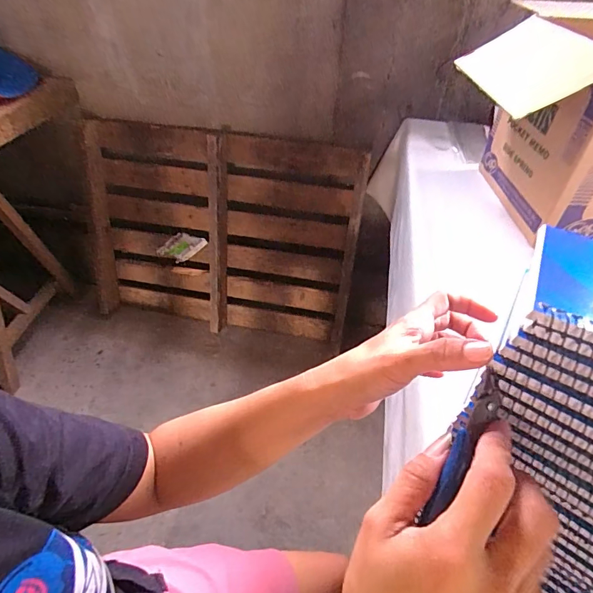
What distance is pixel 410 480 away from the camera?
0.207 meters

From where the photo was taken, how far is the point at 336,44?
106.5cm

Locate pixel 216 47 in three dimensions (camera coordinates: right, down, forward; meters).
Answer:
(-0.237, -0.739, 1.168)

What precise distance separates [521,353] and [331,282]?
1.232 m

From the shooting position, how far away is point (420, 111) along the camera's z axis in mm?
1152

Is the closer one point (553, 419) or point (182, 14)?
point (553, 419)

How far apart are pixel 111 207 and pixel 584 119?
4.596ft

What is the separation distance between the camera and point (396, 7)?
3.313 feet

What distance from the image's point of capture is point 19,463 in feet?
0.810

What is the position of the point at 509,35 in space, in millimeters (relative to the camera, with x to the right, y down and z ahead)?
(375, -459, 692)

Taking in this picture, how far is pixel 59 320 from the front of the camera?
1.501 meters

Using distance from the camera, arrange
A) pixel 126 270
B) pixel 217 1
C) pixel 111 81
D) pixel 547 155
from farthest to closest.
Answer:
1. pixel 126 270
2. pixel 111 81
3. pixel 217 1
4. pixel 547 155

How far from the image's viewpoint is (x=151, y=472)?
0.332 meters

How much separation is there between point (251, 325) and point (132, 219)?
59.2 cm

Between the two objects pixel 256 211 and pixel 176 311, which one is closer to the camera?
pixel 256 211

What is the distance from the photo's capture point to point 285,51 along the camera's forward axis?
1103 millimetres

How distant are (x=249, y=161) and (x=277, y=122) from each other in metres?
0.154

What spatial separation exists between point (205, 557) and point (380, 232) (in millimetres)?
1120

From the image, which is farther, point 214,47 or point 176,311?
point 176,311

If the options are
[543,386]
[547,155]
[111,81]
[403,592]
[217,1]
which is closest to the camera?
[403,592]

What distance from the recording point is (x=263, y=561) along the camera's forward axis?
54.2 centimetres

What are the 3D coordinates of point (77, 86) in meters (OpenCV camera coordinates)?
(-0.691, -0.665, 1.241)

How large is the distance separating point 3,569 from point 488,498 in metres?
0.259
